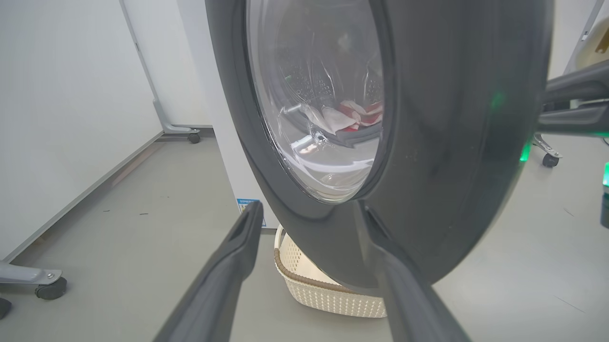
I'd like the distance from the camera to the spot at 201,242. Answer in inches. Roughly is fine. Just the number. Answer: 26
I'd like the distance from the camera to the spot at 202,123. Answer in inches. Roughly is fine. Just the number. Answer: 47
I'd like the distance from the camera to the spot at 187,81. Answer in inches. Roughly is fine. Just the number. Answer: 41
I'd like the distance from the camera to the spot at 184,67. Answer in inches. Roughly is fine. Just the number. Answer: 40
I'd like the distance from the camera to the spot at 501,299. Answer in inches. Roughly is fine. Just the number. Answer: 20
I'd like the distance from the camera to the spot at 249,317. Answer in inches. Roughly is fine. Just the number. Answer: 20
